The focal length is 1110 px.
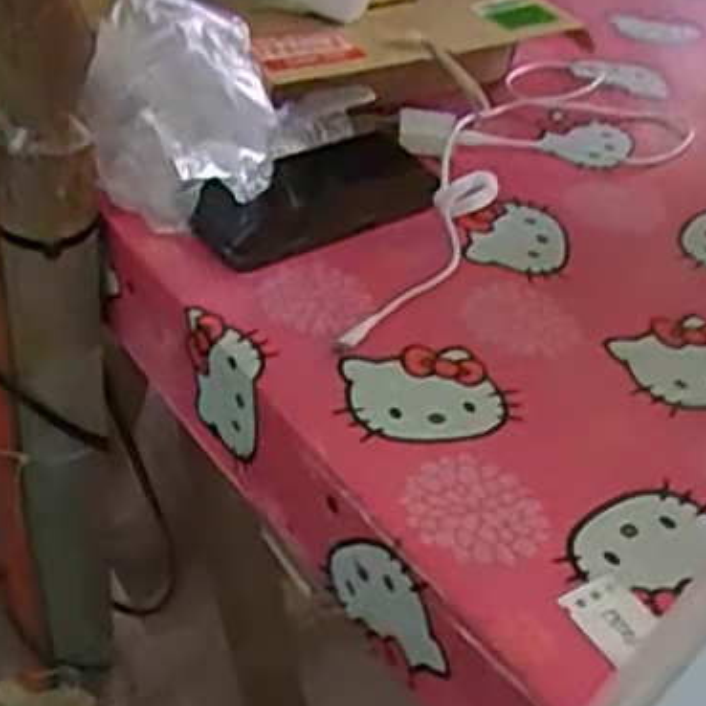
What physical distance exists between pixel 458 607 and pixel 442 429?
104 millimetres

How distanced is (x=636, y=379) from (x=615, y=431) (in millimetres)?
49

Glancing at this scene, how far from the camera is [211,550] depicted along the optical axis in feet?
3.752

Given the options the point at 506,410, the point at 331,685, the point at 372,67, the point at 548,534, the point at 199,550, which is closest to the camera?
the point at 548,534

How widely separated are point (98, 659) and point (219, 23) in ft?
1.658

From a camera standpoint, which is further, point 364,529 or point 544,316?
point 544,316

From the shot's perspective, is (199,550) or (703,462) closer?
(703,462)

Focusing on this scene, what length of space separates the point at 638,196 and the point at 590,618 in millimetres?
378

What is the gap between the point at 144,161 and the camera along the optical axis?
0.643 meters

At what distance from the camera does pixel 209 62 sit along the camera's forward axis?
0.613 m

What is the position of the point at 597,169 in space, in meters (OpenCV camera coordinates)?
(0.172, -0.129, 0.784)

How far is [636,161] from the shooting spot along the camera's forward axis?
2.602ft

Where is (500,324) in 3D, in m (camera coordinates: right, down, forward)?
(0.081, -0.016, 0.612)

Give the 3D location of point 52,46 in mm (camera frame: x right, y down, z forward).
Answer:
(-162, -165, 596)

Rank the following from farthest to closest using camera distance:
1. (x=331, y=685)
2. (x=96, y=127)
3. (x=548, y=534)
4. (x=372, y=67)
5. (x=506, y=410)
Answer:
1. (x=331, y=685)
2. (x=372, y=67)
3. (x=96, y=127)
4. (x=506, y=410)
5. (x=548, y=534)

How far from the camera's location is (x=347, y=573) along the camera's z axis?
53.5 cm

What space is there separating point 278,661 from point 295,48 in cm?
70.4

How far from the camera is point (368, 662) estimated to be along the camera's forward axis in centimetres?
138.4

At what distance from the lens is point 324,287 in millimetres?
626

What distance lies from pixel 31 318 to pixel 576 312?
320 millimetres

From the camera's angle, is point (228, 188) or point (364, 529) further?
point (228, 188)

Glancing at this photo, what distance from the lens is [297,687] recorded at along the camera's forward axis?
119.5 cm

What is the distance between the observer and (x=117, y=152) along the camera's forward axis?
639 mm
